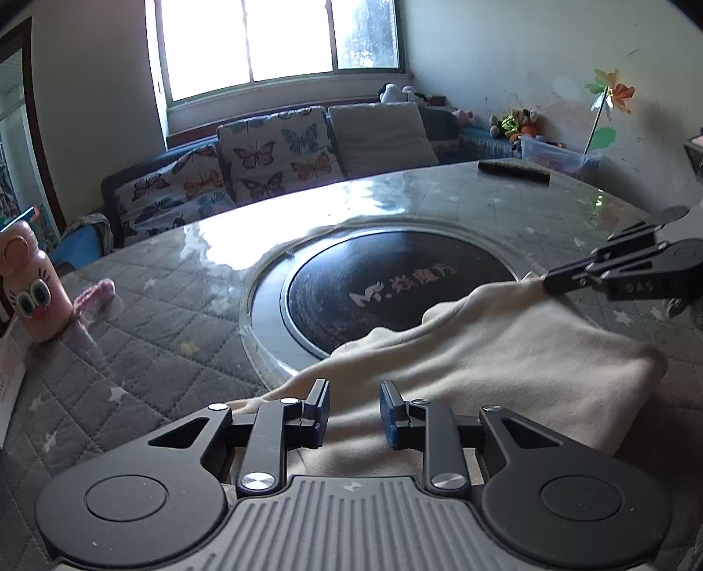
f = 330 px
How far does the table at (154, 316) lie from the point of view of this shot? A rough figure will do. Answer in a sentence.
It's about 30 cm away.
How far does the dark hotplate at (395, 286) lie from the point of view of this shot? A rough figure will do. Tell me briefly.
Roughly 31 cm.
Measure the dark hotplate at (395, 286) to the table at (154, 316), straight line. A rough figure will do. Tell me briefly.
25 cm
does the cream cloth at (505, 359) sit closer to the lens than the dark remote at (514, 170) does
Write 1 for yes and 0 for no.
1
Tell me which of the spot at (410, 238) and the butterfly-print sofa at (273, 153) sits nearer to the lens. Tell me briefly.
Looks like the spot at (410, 238).
